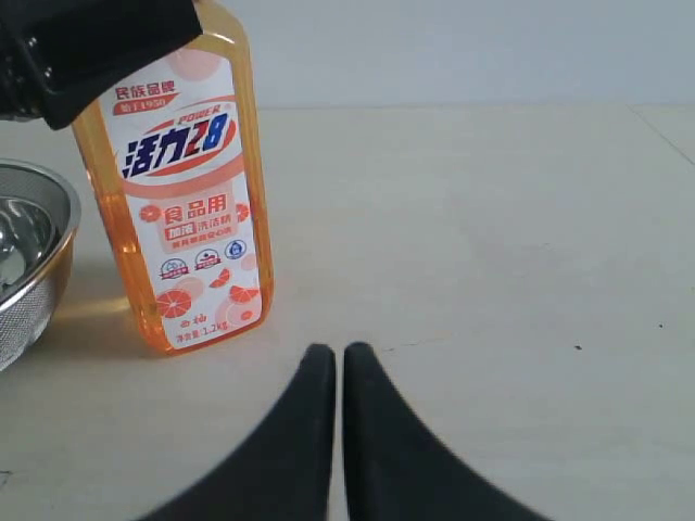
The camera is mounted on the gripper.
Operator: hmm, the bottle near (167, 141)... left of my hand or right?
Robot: left
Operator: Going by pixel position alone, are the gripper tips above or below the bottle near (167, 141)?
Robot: below
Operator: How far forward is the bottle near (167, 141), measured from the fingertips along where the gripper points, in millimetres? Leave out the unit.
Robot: 164
